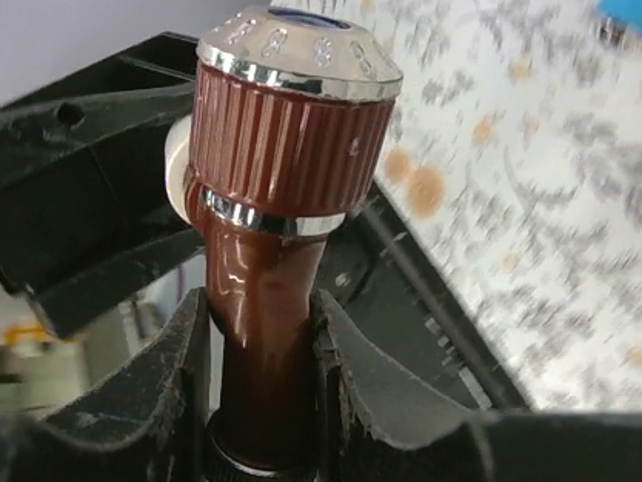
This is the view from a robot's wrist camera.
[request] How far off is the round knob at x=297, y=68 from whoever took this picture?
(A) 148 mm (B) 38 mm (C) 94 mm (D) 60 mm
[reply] (C)
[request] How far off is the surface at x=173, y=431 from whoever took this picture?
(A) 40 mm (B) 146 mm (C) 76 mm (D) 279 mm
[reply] (C)
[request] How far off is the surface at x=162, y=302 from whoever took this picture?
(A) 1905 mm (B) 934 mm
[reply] (B)
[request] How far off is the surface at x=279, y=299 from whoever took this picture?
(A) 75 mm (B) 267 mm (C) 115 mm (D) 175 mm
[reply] (C)
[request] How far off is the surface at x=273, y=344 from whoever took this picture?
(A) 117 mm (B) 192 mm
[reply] (A)
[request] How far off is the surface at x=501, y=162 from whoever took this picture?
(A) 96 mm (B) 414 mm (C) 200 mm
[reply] (B)
